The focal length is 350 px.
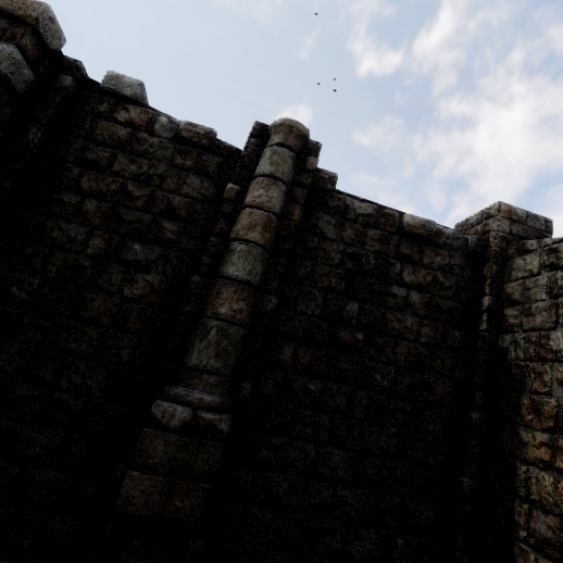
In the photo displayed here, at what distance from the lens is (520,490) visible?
4879mm

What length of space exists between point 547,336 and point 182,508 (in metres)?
5.52

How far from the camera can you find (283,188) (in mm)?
5715

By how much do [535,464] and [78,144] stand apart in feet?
27.4

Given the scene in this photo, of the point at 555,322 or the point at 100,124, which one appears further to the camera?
the point at 100,124

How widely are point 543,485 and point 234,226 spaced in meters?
5.55

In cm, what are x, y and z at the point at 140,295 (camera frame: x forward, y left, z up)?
(542, 217, -19)

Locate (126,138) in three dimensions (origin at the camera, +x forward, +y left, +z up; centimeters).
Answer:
(589, 265, 246)

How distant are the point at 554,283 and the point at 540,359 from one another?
3.91 feet

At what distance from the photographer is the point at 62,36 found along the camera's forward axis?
17.7 ft

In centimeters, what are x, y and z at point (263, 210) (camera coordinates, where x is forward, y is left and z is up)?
(548, 29, 115)

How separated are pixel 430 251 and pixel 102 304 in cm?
573

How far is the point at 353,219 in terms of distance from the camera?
21.0 ft

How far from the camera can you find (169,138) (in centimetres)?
604

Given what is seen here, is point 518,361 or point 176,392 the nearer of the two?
point 176,392

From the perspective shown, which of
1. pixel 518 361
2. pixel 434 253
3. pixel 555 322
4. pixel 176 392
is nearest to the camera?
pixel 176 392

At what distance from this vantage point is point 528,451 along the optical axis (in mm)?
4918

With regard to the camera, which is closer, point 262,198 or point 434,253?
point 262,198

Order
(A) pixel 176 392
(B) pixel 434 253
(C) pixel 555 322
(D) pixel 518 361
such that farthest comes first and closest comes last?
(B) pixel 434 253 > (D) pixel 518 361 > (C) pixel 555 322 > (A) pixel 176 392

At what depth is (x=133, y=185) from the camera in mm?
5743

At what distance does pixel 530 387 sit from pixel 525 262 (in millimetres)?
2132

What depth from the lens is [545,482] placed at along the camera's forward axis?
4.58 m

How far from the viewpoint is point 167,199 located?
5.81 m
